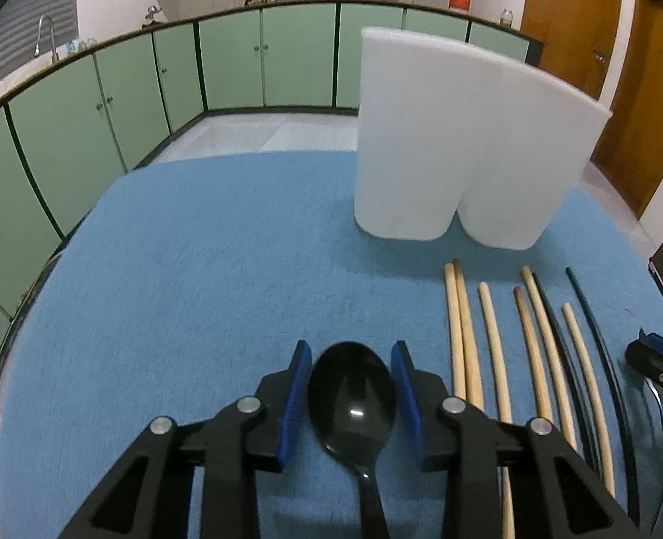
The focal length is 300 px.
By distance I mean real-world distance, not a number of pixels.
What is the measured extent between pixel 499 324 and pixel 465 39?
180.7 centimetres

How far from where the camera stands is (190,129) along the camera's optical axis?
169.1cm

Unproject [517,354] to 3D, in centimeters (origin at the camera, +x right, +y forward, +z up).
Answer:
(9.9, 13.1, -4.5)

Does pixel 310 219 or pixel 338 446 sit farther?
pixel 310 219

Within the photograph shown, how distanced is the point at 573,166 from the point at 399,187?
0.363 feet

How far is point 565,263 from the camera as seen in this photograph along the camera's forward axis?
176 millimetres

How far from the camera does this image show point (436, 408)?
0.075 meters

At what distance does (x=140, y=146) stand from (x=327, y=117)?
1139 mm

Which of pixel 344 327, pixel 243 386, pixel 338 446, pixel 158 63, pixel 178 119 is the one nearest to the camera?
pixel 338 446

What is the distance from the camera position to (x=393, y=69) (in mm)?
106

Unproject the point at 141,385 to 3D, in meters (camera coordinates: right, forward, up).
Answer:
(-0.098, 0.121, -0.057)

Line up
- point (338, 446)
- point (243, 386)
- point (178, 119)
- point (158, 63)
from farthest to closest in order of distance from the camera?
point (178, 119)
point (158, 63)
point (243, 386)
point (338, 446)

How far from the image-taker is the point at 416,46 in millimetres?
93

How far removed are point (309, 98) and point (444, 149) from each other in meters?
1.878

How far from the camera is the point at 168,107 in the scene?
140.3cm

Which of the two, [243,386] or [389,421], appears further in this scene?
[243,386]

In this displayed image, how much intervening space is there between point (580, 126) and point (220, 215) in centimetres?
23.8

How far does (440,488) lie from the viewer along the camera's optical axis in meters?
0.092

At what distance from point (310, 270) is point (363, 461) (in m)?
0.107

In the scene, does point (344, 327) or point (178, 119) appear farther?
point (178, 119)

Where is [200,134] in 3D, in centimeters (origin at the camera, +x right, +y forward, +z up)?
(-83.5, 161.1, 85.5)

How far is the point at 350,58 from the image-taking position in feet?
4.702

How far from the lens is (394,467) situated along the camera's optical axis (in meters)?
0.100
